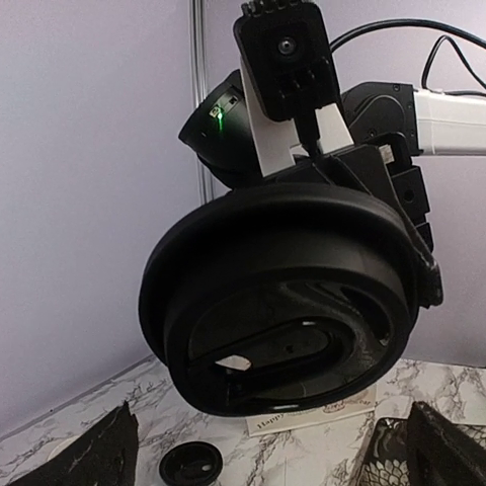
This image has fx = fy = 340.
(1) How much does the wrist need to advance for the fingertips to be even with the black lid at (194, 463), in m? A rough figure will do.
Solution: 0.19 m
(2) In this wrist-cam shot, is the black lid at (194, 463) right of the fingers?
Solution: no
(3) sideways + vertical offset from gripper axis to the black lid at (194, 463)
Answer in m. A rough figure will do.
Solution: left by 0.10 m and down by 0.36 m
